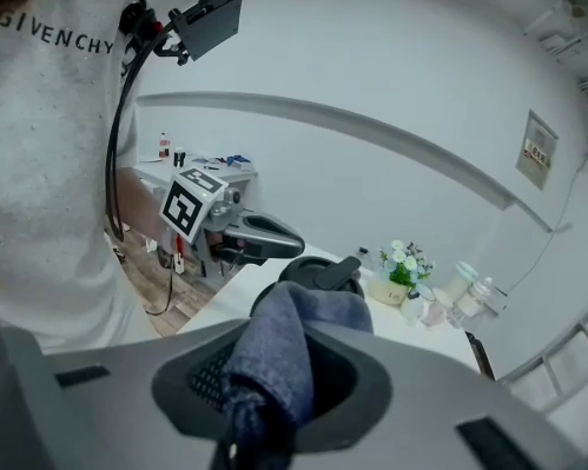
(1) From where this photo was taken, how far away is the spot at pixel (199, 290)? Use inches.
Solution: 48.8 in.
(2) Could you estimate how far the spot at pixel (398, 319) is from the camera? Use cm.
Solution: 47.7 cm.
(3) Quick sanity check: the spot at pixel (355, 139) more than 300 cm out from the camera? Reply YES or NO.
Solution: NO.
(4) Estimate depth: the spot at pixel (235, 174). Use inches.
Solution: 56.6 in.
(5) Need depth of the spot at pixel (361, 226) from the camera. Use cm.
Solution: 160.8 cm.
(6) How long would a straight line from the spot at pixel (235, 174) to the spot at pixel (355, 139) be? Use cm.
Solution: 106.4 cm.
